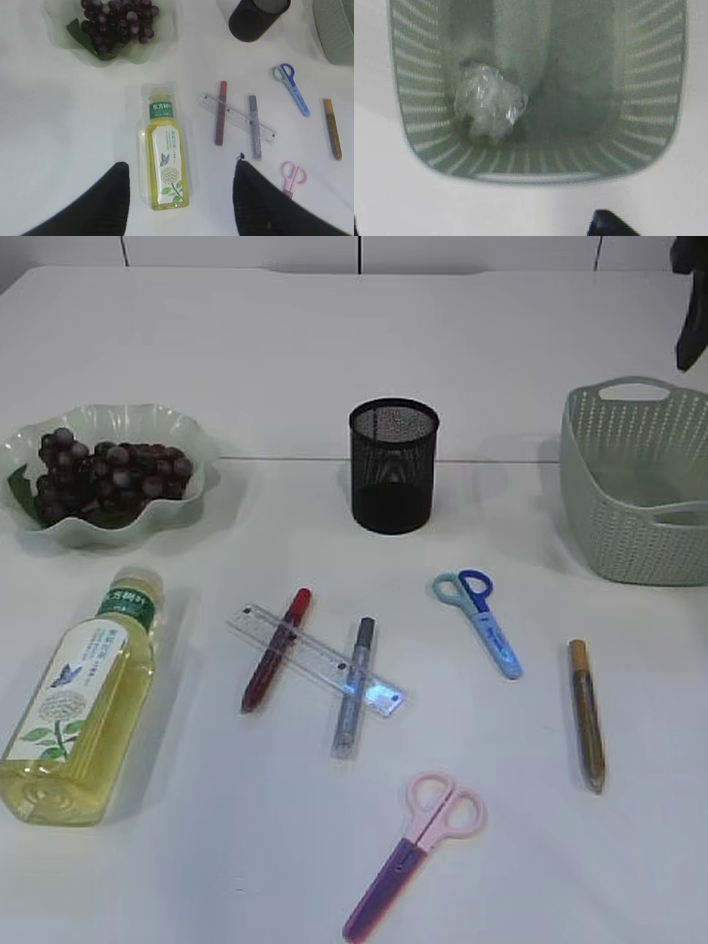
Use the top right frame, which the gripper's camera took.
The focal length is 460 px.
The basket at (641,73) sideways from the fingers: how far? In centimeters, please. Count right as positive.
11.4

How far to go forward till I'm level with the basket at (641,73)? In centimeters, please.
18.2

